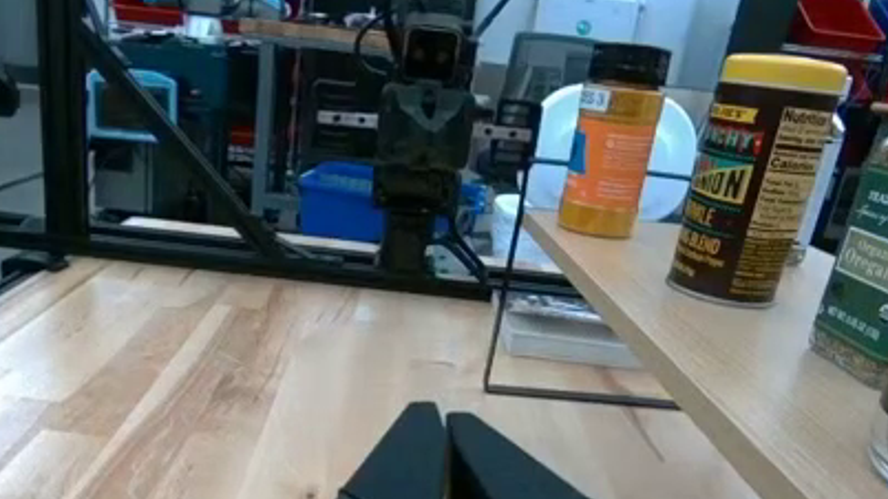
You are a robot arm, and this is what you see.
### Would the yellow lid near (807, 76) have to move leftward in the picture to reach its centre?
yes

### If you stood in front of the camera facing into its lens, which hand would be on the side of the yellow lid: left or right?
left

